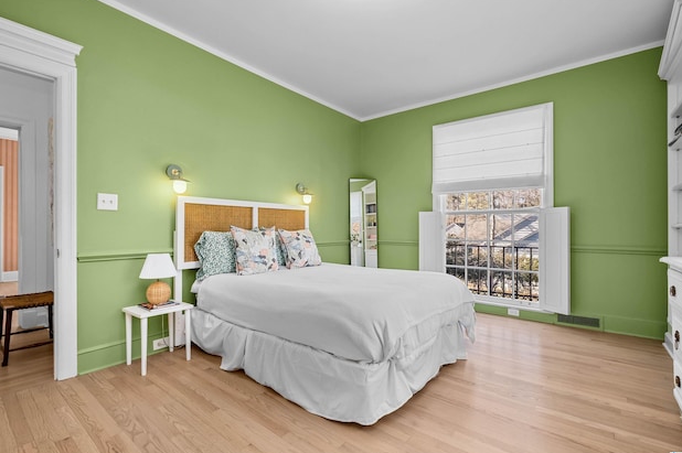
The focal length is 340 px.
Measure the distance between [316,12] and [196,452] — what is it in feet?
9.85

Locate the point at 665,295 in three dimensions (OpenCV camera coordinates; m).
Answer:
(3.00, 0.64, 3.07)

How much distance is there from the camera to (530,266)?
3.85 m

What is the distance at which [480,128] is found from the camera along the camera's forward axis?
13.4ft

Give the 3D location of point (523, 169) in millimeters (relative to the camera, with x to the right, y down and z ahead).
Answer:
(2068, -648, 3795)

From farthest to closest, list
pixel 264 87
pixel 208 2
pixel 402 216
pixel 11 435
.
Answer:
pixel 402 216, pixel 264 87, pixel 208 2, pixel 11 435

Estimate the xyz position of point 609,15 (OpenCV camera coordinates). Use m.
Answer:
(2.15, -1.69, 2.69)

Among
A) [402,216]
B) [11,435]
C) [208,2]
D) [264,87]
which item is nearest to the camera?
[11,435]

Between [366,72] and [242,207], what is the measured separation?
200cm

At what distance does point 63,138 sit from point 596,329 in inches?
193

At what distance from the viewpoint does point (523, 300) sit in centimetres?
390

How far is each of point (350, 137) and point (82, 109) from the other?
11.0ft

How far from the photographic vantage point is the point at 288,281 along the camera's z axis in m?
2.47

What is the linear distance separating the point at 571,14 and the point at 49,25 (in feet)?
12.6

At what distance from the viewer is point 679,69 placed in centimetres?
263

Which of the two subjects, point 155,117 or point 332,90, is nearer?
point 155,117

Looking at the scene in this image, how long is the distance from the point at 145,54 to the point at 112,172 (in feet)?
3.38

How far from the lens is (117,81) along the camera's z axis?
2.62 m

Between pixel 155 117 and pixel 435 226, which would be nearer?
pixel 155 117

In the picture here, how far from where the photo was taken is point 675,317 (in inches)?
74.0

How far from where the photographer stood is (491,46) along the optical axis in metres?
3.16

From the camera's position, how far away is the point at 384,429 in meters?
1.76
